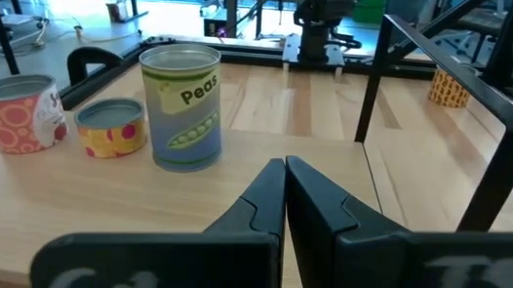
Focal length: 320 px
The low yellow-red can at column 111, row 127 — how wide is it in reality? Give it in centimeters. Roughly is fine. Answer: 6
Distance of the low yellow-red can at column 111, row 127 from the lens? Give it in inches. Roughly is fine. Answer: 11
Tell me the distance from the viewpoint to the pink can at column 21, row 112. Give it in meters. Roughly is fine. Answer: 0.28
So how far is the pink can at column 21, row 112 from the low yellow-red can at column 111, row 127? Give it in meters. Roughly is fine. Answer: 0.08
